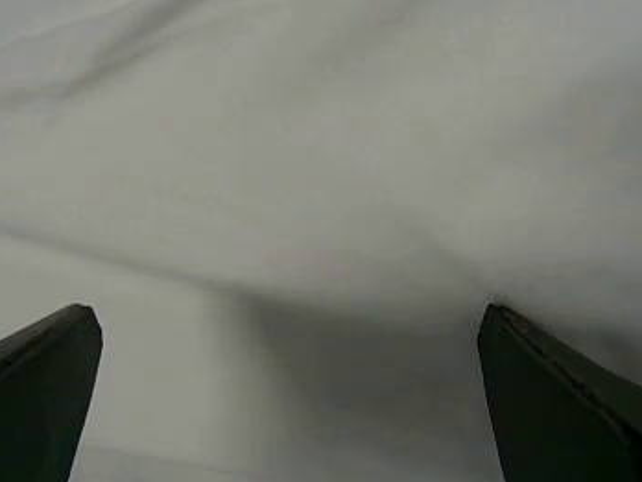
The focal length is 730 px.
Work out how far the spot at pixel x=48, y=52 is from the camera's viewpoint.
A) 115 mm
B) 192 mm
B) 192 mm
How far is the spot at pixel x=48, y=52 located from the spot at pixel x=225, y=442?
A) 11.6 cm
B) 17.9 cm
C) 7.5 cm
A) 11.6 cm
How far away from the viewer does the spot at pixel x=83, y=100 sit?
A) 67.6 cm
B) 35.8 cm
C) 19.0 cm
C) 19.0 cm
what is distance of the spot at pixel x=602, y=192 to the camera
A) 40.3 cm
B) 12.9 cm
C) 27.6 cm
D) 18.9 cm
B) 12.9 cm
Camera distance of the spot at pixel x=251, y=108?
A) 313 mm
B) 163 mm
B) 163 mm
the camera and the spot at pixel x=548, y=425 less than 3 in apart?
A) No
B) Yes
A) No
